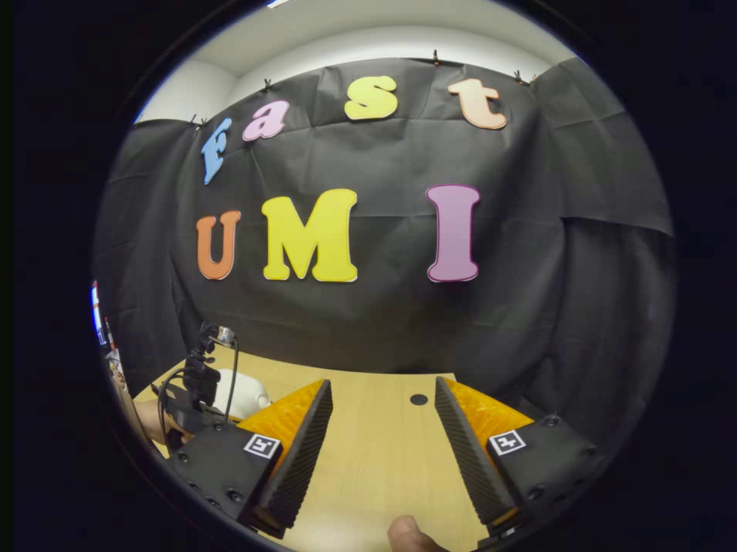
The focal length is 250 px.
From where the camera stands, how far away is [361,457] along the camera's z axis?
415 mm

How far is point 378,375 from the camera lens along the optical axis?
782 millimetres

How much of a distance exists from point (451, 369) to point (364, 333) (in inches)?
12.77

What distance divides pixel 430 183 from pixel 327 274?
440 millimetres

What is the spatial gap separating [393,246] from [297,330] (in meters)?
0.450

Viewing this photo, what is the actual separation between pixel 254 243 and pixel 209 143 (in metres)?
0.656

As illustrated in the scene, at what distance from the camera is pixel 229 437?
0.065 meters

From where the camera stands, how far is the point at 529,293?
2.224ft

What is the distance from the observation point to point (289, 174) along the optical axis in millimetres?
767

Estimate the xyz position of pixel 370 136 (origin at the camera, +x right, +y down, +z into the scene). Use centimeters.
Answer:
(0.2, -51.5, 70.6)

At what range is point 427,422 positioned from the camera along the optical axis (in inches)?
20.81

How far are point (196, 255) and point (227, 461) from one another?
1.125 meters

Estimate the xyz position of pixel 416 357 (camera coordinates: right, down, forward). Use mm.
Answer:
(155, 295, 764)

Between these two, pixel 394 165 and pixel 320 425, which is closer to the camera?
pixel 320 425

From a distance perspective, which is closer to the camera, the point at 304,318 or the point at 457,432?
the point at 457,432

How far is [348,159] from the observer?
72.4 cm

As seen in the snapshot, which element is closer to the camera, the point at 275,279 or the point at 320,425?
the point at 320,425

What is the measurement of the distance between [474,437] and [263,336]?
3.011 feet

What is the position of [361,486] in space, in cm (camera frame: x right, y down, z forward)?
(-1.9, 46.3, 32.4)

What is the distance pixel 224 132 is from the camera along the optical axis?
31.92 inches

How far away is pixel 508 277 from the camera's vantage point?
2.263ft
